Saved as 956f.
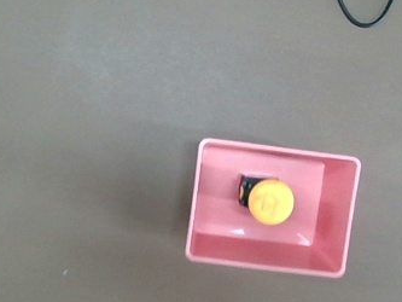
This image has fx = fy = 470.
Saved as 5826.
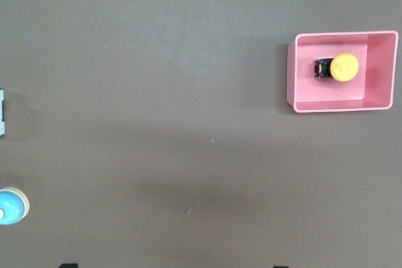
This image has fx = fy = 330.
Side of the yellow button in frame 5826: right.
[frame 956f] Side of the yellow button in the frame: right.
